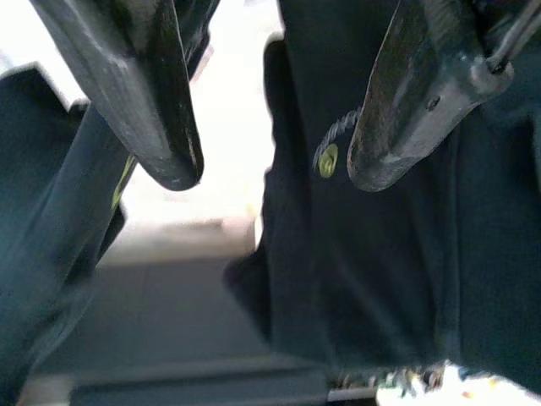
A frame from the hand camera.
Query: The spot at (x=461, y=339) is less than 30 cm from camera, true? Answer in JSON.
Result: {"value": true}
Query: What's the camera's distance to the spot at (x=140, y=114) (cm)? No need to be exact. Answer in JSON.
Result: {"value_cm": 6}
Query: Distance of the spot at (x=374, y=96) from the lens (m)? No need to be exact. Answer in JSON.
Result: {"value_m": 0.08}
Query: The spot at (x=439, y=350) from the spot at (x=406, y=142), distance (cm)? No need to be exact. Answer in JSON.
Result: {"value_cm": 12}
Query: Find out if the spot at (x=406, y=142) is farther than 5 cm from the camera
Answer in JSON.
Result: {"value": true}
